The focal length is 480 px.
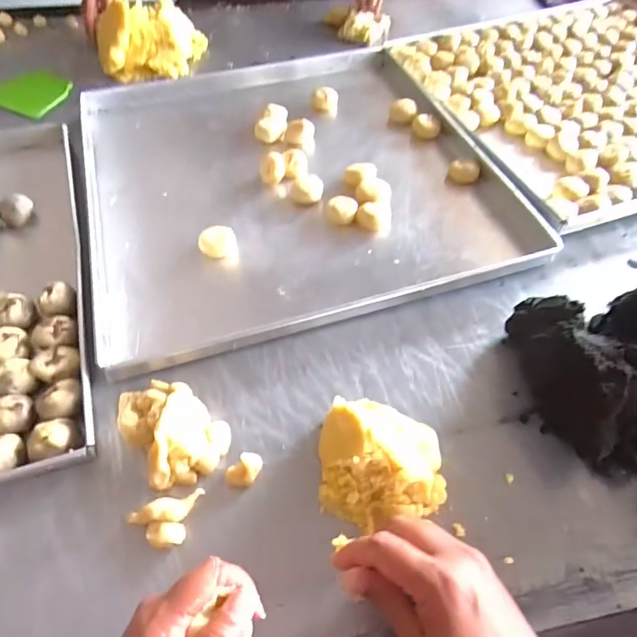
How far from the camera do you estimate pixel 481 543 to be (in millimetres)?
382

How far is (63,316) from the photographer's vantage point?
481mm

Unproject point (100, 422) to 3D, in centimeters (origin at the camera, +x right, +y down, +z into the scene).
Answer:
(-20.1, 9.6, 44.3)

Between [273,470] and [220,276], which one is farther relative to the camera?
[220,276]

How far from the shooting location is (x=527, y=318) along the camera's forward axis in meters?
0.468

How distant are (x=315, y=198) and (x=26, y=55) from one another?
635 mm

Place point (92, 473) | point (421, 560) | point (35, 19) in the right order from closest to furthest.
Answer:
point (421, 560)
point (92, 473)
point (35, 19)

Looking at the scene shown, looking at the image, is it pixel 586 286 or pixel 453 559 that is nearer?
pixel 453 559

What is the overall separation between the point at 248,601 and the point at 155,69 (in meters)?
0.804

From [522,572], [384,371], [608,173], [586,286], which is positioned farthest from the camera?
[608,173]

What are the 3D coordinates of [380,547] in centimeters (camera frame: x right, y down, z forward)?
(4.0, 14.9, 31.3)

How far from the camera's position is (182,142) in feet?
2.336

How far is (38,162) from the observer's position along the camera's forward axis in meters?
0.626

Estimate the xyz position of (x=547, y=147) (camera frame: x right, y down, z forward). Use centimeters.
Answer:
(31.6, -23.5, 66.0)

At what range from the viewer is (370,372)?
1.568ft

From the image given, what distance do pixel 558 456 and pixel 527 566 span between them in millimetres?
105

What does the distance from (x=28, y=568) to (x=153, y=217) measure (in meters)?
0.405

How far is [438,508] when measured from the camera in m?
0.396

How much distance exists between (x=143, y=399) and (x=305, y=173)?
347 mm

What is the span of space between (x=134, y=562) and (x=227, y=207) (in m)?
0.423

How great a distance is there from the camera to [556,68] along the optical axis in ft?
2.527

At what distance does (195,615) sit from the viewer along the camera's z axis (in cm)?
28.8

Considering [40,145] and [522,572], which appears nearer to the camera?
[522,572]
